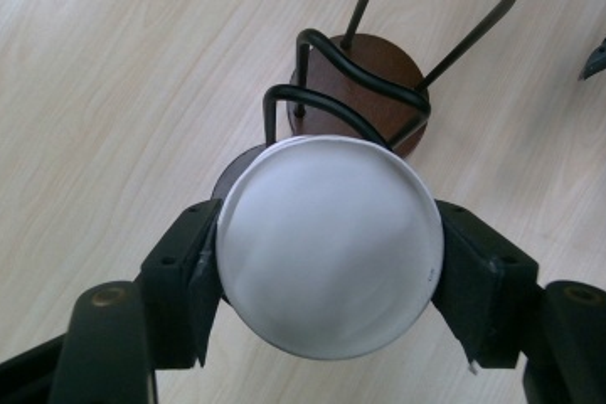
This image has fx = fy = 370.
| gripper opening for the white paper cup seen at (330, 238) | 0.052 meters |
